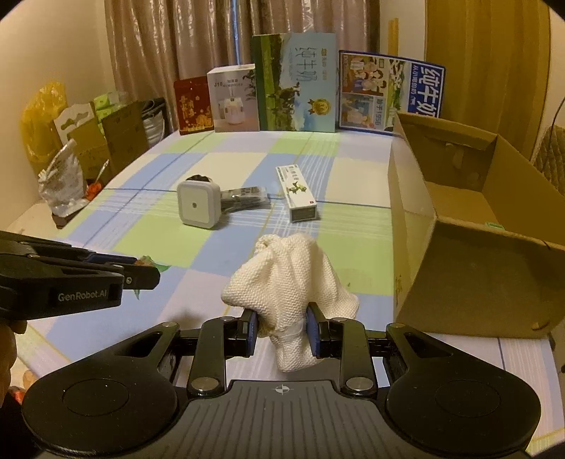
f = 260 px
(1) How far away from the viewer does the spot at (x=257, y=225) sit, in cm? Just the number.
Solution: 36.9
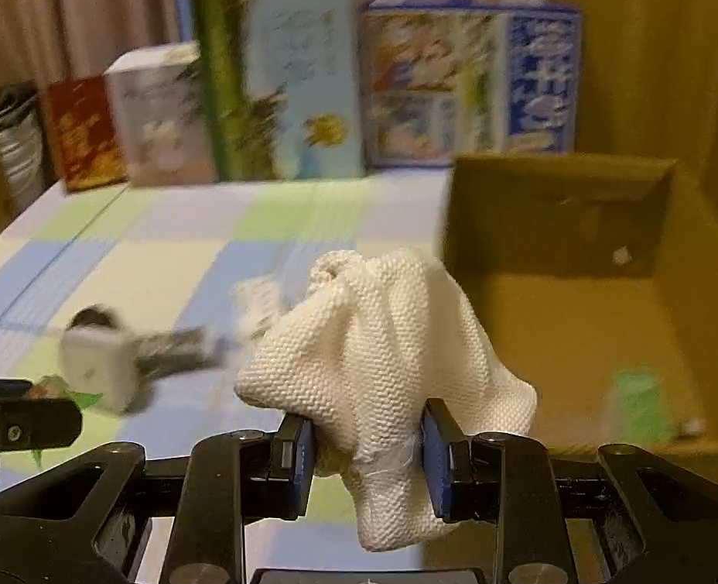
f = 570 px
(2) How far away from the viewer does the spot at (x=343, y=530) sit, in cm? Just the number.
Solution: 34.6
